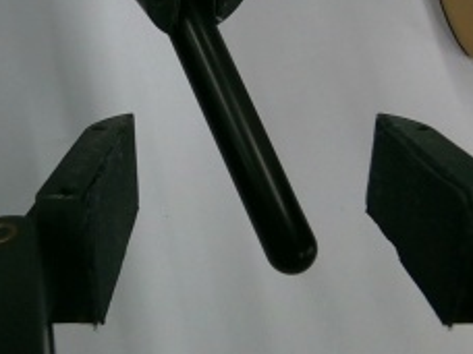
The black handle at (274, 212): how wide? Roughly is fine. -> The black handle at (274, 212): about 11 millimeters.
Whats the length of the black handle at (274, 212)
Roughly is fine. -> I'd guess 67 millimeters.
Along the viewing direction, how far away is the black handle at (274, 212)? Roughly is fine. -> Maybe 102 millimeters.
